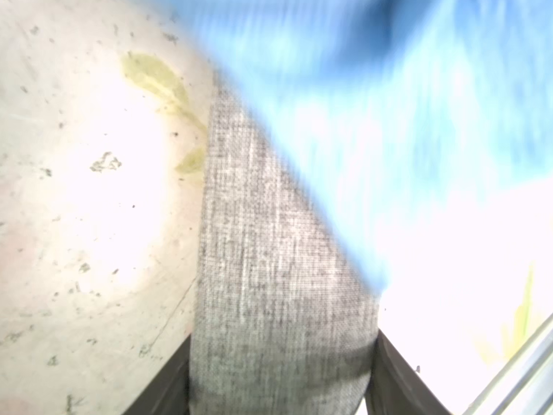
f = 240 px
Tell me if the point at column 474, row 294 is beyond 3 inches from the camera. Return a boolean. true
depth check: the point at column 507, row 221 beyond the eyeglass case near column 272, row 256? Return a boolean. true
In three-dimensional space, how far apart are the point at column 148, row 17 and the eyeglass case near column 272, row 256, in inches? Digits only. 3.6
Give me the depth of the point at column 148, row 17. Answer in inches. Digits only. 3.5
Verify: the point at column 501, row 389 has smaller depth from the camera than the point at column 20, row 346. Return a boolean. false
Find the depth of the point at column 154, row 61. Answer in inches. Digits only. 3.6
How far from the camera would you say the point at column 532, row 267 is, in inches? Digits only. 5.9
